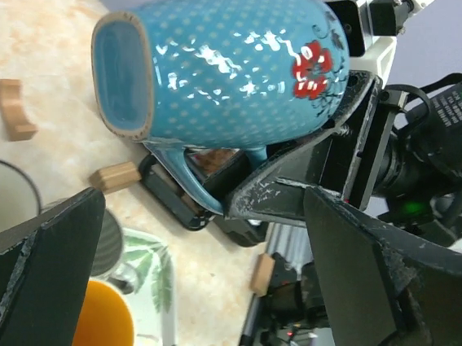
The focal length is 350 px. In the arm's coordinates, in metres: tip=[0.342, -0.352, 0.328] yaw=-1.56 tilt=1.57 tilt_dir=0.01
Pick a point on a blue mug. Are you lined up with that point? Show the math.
Blue mug: at (219, 61)
Where the gripper would land if lowered vertically: (3, 332)
Gap right in the picture: about -0.025 m, ignoring height (the point only appears right of the landing spot because of the viewpoint)
Gap up in the picture: about 0.027 m
Picture right, in the arm's axes = (cos(yaw), sin(yaw)) = (cos(-1.56), sin(-1.56)) = (0.011, -1.000)
Picture up, in the arm's axes = (-sin(yaw), cos(yaw)) = (1.000, 0.011)
Move = gap right * picture right + gap up * picture up = -0.025 * (0.011, -1.000) + 0.027 * (1.000, 0.011) = (0.027, 0.025) m
New position = tip + move = (0.342, -0.352) + (0.027, 0.025) = (0.369, -0.327) m
Distance to move = sqrt(0.027^2 + 0.025^2) = 0.037 m
Lined up (within 0.02 m)? 0.037 >= 0.02, so no
